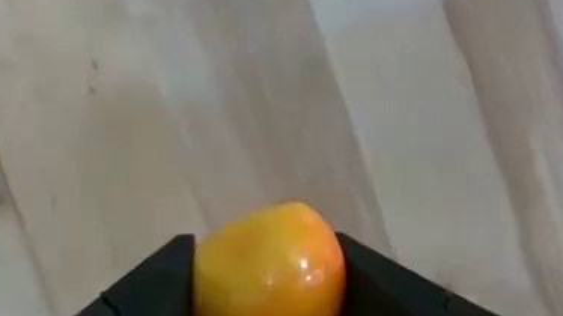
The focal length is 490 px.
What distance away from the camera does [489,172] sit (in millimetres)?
130

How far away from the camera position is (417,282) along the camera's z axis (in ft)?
0.271

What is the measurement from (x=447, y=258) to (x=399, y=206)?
0.061 ft

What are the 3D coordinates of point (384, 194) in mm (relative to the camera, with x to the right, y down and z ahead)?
(26, 9, 128)

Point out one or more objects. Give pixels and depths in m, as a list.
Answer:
- small orange-yellow fruit [268,280]: 0.082 m

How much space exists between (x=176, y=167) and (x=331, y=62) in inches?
1.84

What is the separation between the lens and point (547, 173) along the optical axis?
0.431 feet

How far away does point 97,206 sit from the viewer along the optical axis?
0.122 meters

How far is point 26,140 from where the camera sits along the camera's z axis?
0.119m

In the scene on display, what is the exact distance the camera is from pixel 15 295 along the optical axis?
0.122 meters

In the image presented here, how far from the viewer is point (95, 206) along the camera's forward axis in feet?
0.401

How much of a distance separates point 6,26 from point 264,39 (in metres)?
0.065

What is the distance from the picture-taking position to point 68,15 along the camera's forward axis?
119 millimetres

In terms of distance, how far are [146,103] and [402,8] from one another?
0.221 feet

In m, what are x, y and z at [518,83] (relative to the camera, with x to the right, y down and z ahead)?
(0.058, -0.018, 0.129)
